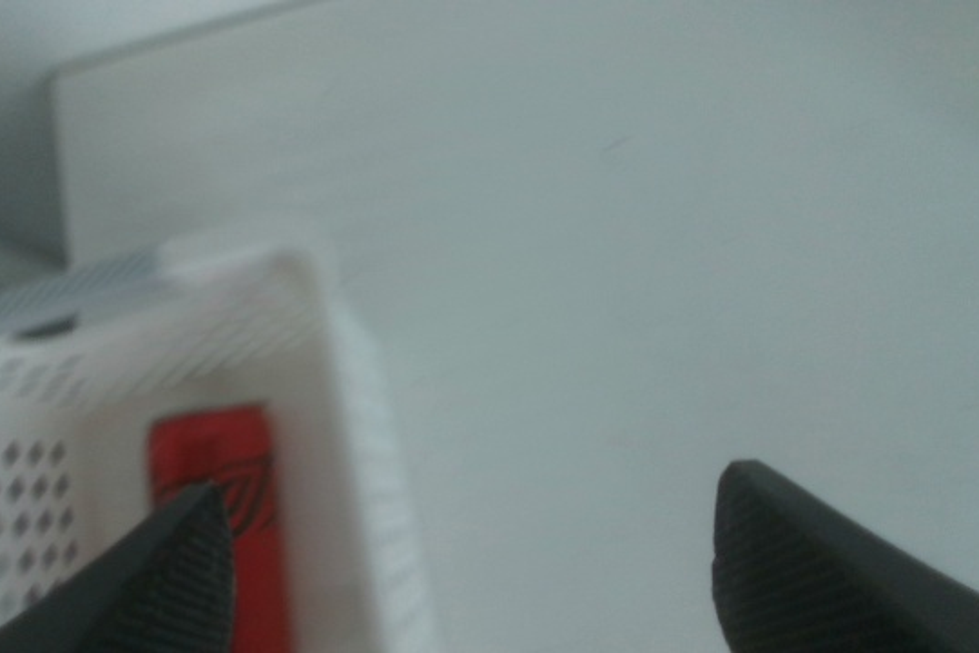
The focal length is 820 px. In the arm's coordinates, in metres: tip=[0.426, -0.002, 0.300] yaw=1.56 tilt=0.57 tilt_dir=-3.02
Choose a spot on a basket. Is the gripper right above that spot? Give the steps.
Basket: at (13, 414)
Going straight down, the gripper lands at: (518, 505)
Offset right in the image ≈ -0.203 m
Offset up in the image ≈ 0.044 m
Image right, in the arm's axes = (cos(yaw), sin(yaw)) = (cos(1.56), sin(1.56)) = (0.011, 1.000)
Image up, in the arm's axes = (-sin(yaw), cos(yaw)) = (-1.000, 0.011)
Move = offset right × image right + offset up × image up = -0.203 × (0.011, 1.000) + 0.044 × (-1.000, 0.011) = (-0.046, -0.203) m
New position = tip + move = (0.426, -0.002) + (-0.046, -0.203) = (0.380, -0.205) m
Distance to move = √((-0.046)² + (-0.203)²) = 0.208 m
Lined up (within 0.02 m)? 0.208 ≥ 0.02, so no
